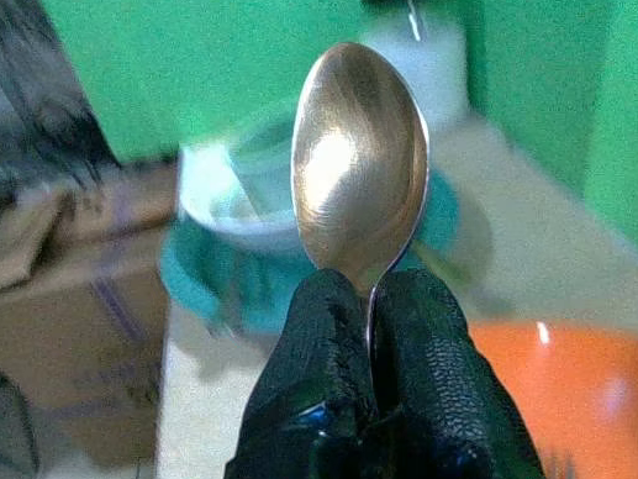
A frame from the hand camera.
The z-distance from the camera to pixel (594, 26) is 29.7 cm.
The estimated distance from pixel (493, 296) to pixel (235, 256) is 19.2 cm.
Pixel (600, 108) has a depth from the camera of 30.7 cm.
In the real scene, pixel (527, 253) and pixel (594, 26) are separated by 14.7 cm, point to point.
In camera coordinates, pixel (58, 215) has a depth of 88.7 cm.
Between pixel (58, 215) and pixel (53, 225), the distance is 2.6 cm.
